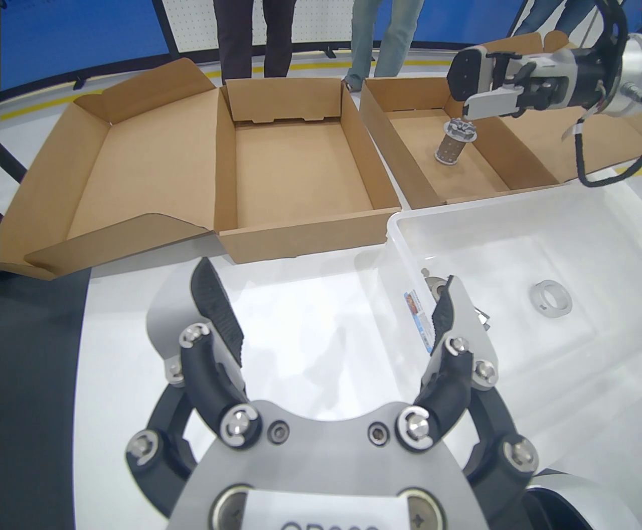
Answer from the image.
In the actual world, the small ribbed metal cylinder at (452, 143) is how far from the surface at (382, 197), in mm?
about 184 mm
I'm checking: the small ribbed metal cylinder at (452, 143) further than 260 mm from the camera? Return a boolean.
true
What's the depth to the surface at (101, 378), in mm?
about 251 mm
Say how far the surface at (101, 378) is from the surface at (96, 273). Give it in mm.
about 136 mm
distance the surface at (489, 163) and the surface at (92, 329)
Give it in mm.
about 668 mm
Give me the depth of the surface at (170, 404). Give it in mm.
about 79 mm
